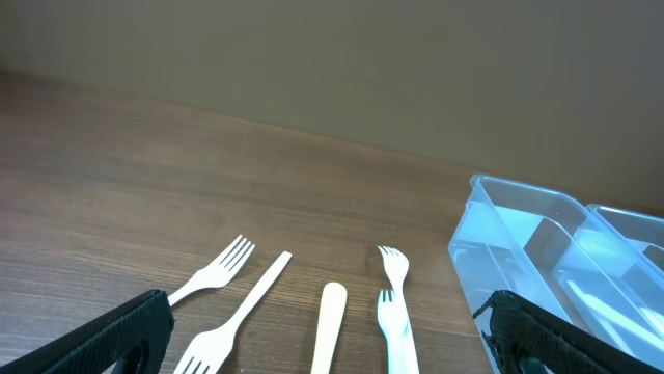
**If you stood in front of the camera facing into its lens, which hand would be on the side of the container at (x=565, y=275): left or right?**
left

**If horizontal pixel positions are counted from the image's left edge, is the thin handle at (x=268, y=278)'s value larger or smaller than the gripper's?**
smaller

